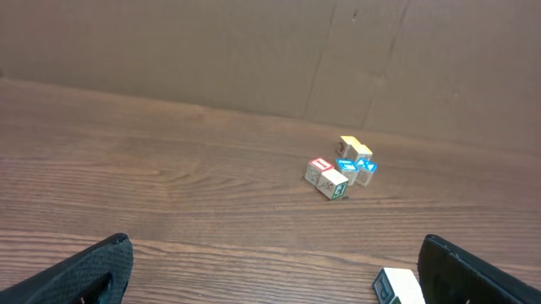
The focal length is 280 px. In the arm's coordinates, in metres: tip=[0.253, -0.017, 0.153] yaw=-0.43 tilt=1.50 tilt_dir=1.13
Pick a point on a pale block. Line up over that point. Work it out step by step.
Pale block: at (333, 181)
Going straight down, the gripper lands: below the picture
Error right in the picture: about 0.116 m
Error up in the picture: about 0.249 m
Picture right, in the arm's axes = (cos(yaw), sin(yaw)) = (cos(-0.43), sin(-0.43)) = (0.909, -0.417)
Picture up, in the arm's axes = (-sin(yaw), cos(yaw)) = (0.417, 0.909)
Move = error right * picture right + error up * picture up = 0.116 * (0.909, -0.417) + 0.249 * (0.417, 0.909) = (0.209, 0.178) m
Goal = tip + move = (0.253, -0.017) + (0.209, 0.178) = (0.462, 0.161) m
Distance to move = sqrt(0.209^2 + 0.178^2) = 0.275 m
Lined up before the move (within 0.02 m)? 0.275 >= 0.02, so no
